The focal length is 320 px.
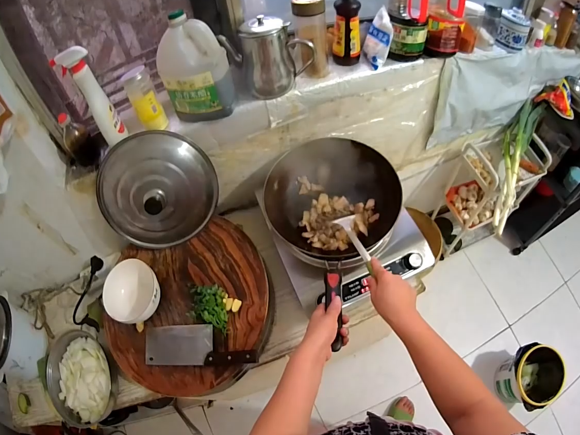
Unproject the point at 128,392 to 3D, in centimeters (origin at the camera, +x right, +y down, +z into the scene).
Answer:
(-44.7, 44.5, 66.7)

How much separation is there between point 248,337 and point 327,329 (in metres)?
0.22

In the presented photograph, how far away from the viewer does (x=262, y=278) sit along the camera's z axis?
0.72 m

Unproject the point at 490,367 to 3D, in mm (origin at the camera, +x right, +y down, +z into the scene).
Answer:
(882, 677, 1104)

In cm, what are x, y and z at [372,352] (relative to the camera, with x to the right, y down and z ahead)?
(34.2, 57.8, 123.4)

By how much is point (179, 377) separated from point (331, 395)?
2.610ft

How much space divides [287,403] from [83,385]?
611 millimetres

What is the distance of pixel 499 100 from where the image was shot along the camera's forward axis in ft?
2.86

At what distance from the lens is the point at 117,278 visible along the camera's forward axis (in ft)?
2.29

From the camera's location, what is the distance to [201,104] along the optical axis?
607 millimetres

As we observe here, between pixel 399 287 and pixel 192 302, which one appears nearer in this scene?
pixel 399 287

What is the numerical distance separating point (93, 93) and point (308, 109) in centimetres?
48.7

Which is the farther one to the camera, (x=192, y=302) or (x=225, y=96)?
(x=192, y=302)

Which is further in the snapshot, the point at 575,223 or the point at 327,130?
the point at 575,223

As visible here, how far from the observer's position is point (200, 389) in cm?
61.0

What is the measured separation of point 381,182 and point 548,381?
1.18 metres

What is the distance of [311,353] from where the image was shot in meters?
0.46

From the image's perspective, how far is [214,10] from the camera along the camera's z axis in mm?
559

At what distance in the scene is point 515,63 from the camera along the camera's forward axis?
0.76 metres

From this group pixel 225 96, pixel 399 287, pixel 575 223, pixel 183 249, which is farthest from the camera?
pixel 575 223

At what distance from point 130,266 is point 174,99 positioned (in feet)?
1.38

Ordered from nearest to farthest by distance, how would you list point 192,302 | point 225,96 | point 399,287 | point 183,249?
point 399,287
point 225,96
point 192,302
point 183,249

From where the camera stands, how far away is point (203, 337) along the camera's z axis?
64.9 centimetres
